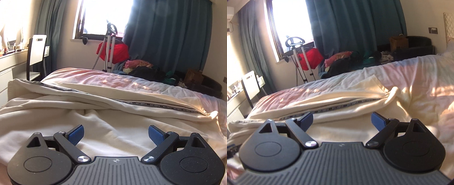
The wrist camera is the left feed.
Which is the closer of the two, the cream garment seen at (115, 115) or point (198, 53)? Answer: Closer: the cream garment seen at (115, 115)
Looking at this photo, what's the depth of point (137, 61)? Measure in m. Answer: Close to 1.450 meters.
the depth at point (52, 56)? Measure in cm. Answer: It's roughly 157.6 centimeters from the lens.
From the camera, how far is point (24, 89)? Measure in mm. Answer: It's roughly 305 millimeters from the lens.
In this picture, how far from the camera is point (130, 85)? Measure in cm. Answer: 61.9 centimeters from the camera.
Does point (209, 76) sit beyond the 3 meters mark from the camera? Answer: no
